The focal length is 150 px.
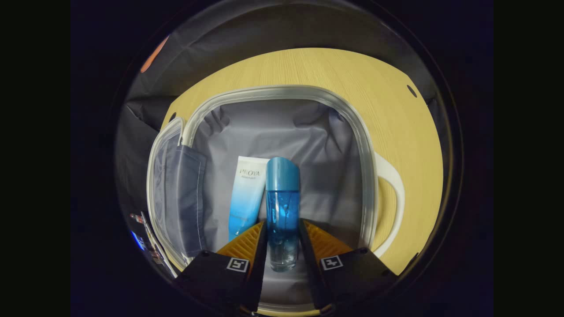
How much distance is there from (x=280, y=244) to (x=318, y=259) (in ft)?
0.212

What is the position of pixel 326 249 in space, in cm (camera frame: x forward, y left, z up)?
(8.9, -3.5, -6.5)

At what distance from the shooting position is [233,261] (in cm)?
6.9

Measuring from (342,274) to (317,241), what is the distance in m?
0.050

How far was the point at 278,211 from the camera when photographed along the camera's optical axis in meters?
0.139

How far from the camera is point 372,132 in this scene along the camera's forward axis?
0.587ft

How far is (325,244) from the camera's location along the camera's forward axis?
96 mm

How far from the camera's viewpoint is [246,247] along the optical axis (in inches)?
3.75

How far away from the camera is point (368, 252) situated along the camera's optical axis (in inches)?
2.67

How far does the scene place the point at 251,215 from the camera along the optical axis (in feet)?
0.520

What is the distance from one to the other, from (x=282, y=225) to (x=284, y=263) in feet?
0.185

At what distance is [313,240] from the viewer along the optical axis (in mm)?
105

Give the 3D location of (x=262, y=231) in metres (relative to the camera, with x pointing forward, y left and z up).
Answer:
(0.126, 0.016, -0.064)

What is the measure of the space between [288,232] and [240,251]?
0.198 feet

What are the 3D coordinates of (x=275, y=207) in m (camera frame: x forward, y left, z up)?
(0.140, 0.004, -0.039)

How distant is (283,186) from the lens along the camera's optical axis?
0.466 ft

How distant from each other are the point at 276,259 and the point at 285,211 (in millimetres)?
66
